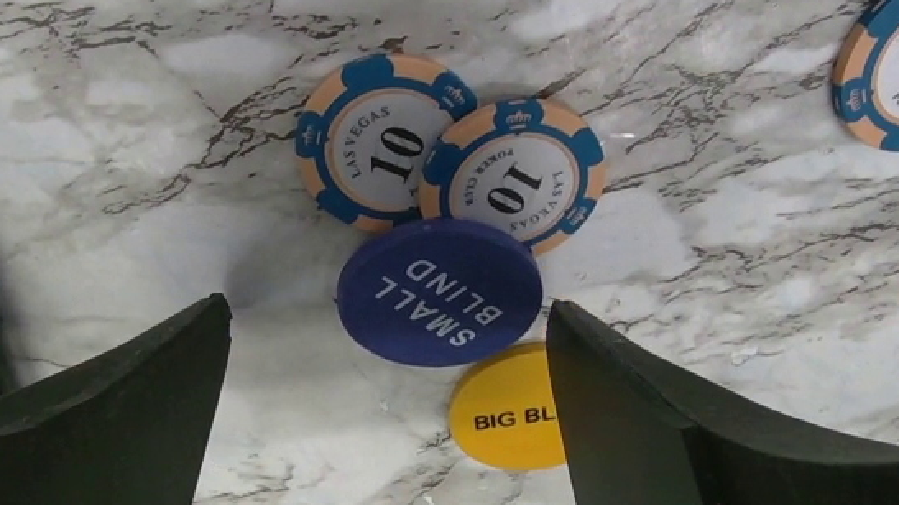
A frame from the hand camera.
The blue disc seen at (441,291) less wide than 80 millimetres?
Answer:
Yes.
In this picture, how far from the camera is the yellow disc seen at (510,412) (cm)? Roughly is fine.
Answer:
Approximately 18 centimetres.
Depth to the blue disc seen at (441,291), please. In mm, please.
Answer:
Approximately 146 millimetres.
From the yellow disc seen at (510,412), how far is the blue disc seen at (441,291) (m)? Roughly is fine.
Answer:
Approximately 0.05 metres.
